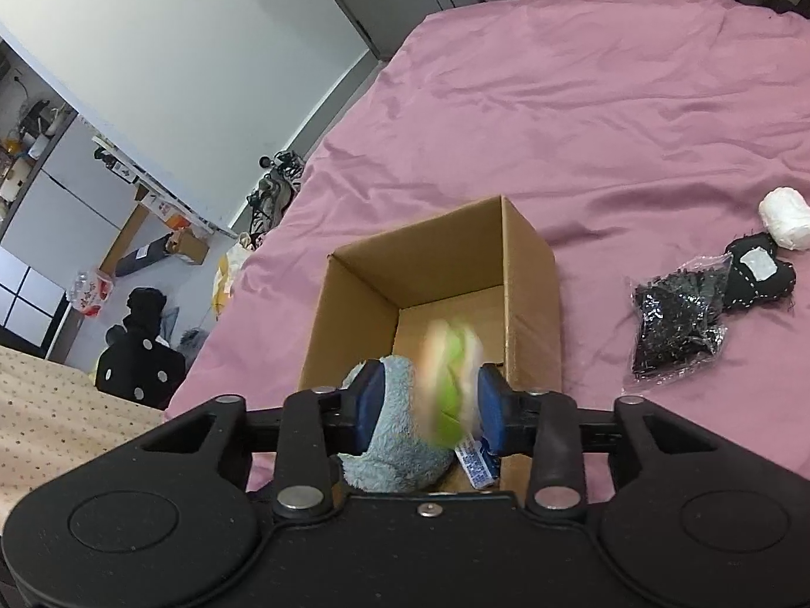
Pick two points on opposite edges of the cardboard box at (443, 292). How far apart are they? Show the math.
True span ≈ 16.9 cm
Edges: (321, 292), (559, 293)
Span in pixels = √((559 - 321)² + (293 - 292)²) = 238 px
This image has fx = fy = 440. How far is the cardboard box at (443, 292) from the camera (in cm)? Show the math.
Depth = focal length · true span / span in pixels = 440 · 16.9 / 238 = 31.2 cm
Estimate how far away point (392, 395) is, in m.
0.264
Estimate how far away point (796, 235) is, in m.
0.209
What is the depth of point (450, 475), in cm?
27.1
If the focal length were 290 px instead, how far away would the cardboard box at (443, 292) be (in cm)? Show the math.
Depth = focal length · true span / span in pixels = 290 · 16.9 / 238 = 20.6 cm
